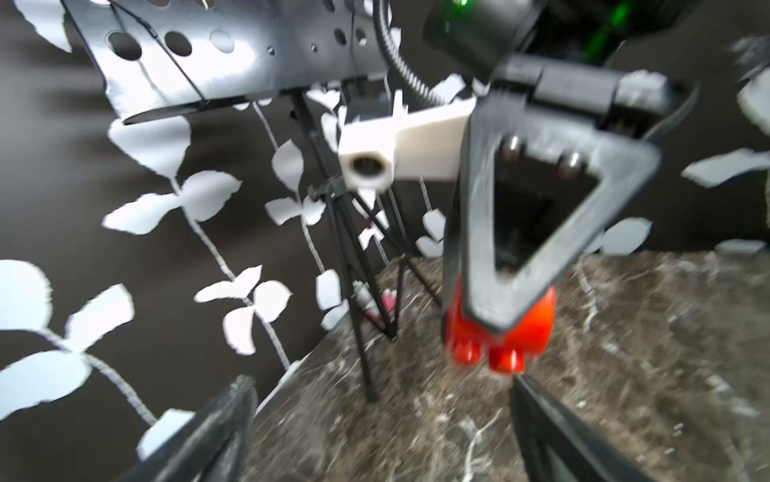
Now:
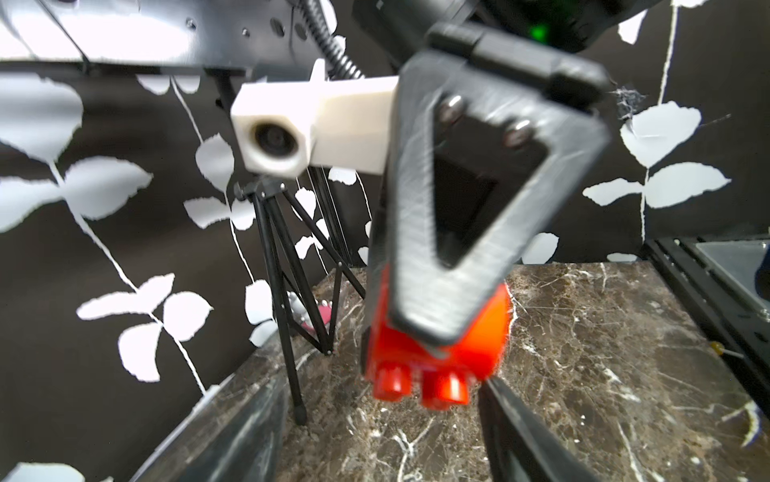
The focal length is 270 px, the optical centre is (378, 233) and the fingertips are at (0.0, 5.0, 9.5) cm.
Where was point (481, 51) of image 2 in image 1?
[541, 92]
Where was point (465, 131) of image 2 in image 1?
[524, 165]
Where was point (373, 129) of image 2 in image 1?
[444, 145]
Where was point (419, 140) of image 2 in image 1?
[484, 179]
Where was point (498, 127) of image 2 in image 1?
[553, 164]
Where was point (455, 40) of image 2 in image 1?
[517, 82]
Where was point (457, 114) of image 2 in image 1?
[516, 155]
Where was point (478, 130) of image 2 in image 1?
[535, 165]
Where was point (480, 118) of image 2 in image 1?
[537, 158]
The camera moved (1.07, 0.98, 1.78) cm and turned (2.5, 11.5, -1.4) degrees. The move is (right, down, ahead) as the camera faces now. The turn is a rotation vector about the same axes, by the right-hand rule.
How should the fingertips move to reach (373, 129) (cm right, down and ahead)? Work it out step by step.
Same point in image 1: (444, 145)
Lens distortion: small
Corrected for the turn = (444, 145) rotated by (-2.5, -11.5, 1.4) degrees = (390, 161)
Disparity in y = 161 - 129 = 32 px
Pixels from centre = 161 - 233 = -72 px
Depth = (focal length · move down - pixels from centre · move ahead) / disparity = (270 · 0.98 - (-72) · 1.78) / 32 = (264.6 - (-128.16)) / 32 = 392.76 / 32 = 12.3 cm
Right of the camera ≈ -0.2 cm
Down from the camera ≈ -4.4 cm
From the fingertips = (right, down, depth) - fingertips = (-0.2, -4.4, 12.3) - (0.0, 5.0, 9.5) = (-0.2, -9.4, 2.8) cm
Would closing now pinch that exact spot? no
